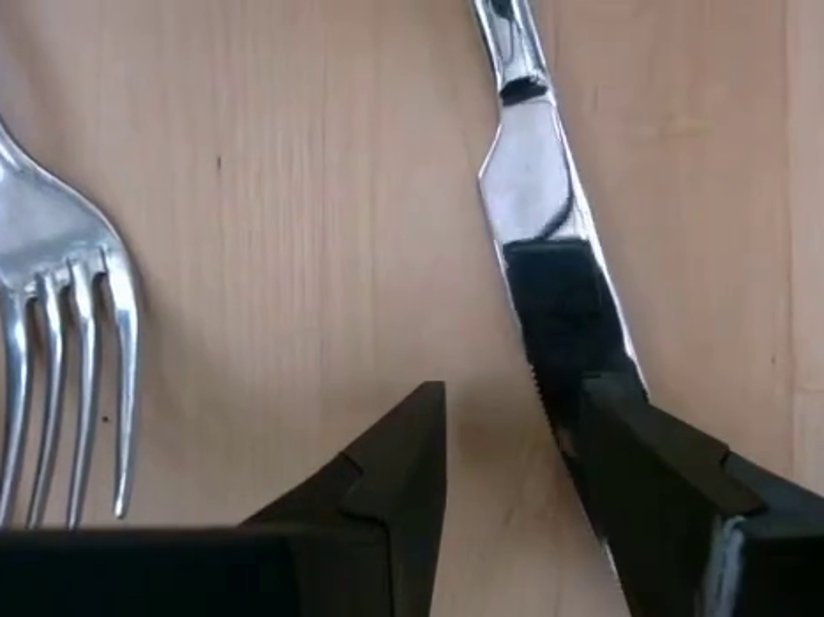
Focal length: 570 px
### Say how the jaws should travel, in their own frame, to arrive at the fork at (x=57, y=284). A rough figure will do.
4 inches to the left, 1 inch up and 1 inch forward

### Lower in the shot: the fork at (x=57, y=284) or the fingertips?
the fingertips

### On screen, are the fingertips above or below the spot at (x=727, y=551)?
above

